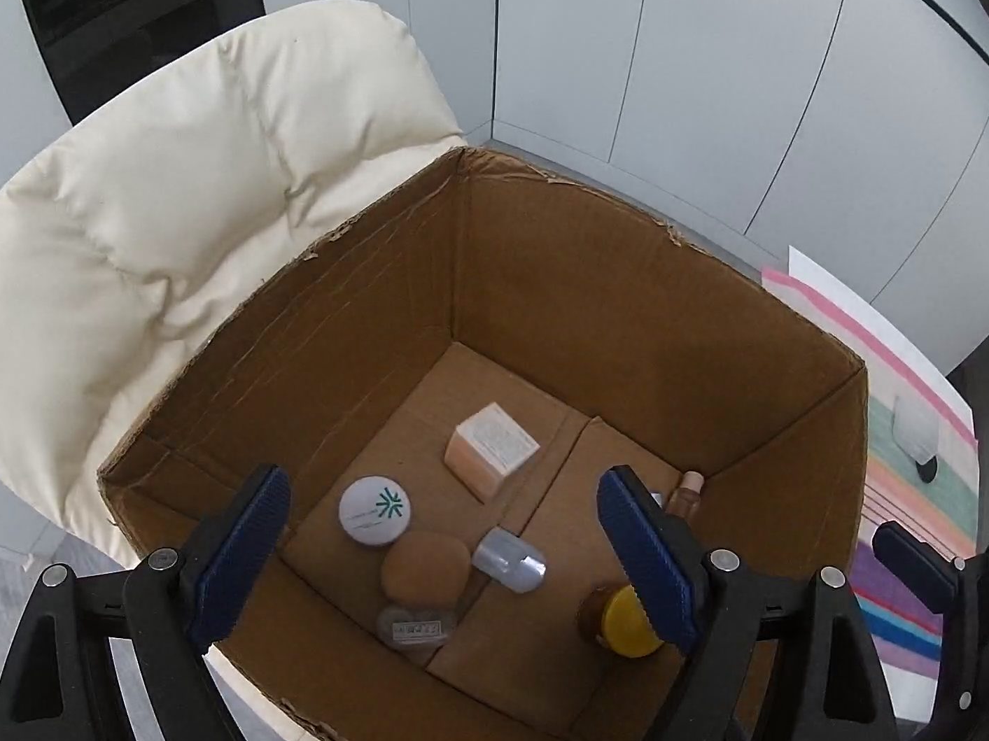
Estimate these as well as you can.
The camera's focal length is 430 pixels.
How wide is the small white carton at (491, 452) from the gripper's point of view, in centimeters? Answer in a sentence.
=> The true width of the small white carton at (491, 452) is 5.1 cm.
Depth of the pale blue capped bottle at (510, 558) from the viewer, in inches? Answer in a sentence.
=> The estimated depth of the pale blue capped bottle at (510, 558) from the camera is 11.8 in.
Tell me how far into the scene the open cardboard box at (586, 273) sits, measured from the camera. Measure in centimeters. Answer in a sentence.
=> The open cardboard box at (586, 273) has a depth from the camera of 27.4 cm.
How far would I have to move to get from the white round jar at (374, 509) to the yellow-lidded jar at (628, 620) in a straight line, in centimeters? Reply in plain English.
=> Straight-line distance, the white round jar at (374, 509) to the yellow-lidded jar at (628, 620): 21.0 cm.
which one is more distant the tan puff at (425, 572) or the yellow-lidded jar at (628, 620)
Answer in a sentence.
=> Of the tan puff at (425, 572) and the yellow-lidded jar at (628, 620), the more remote from the camera is the tan puff.
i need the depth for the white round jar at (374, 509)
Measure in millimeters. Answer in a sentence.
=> The camera sees the white round jar at (374, 509) at a depth of 324 mm.
